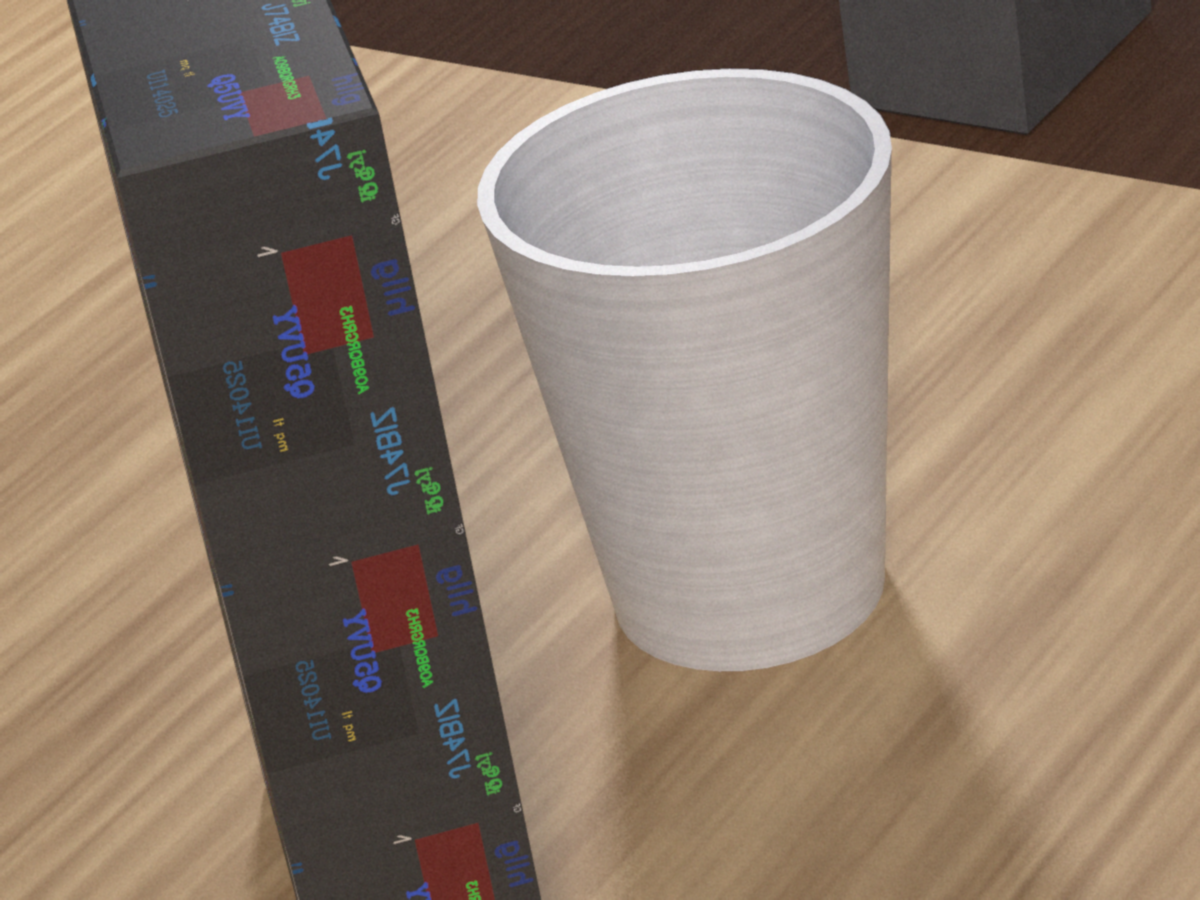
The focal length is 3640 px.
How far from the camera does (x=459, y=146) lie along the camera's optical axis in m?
0.89

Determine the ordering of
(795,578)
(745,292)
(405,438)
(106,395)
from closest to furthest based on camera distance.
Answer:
(405,438) → (745,292) → (795,578) → (106,395)

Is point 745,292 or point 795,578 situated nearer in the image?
point 745,292

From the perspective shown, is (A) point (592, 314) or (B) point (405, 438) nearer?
(B) point (405, 438)

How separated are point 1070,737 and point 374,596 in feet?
0.51

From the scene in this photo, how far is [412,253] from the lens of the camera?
2.776ft

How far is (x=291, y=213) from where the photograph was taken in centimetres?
52.8

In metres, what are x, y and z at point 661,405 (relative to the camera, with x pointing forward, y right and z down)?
(0.650, 0.011, -0.008)

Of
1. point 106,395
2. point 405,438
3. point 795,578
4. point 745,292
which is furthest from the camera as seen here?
point 106,395

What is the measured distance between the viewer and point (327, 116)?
52.3 cm

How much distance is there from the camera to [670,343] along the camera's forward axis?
0.64 m

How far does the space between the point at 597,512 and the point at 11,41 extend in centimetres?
35.7

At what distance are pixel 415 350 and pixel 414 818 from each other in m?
0.09

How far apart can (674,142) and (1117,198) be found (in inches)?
6.26

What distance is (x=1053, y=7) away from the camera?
2241mm

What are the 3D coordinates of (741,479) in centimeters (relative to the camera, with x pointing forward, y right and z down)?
(66.0, 2.6, 0.5)

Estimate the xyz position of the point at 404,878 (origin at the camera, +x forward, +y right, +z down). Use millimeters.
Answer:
(593, -32, 70)

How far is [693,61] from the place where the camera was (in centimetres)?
240.5

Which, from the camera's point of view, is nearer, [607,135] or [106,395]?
[607,135]

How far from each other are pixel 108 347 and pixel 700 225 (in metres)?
0.18

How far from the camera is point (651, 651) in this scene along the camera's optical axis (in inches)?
27.48

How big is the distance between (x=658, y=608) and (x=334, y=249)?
173 millimetres

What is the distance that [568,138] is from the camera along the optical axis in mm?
688
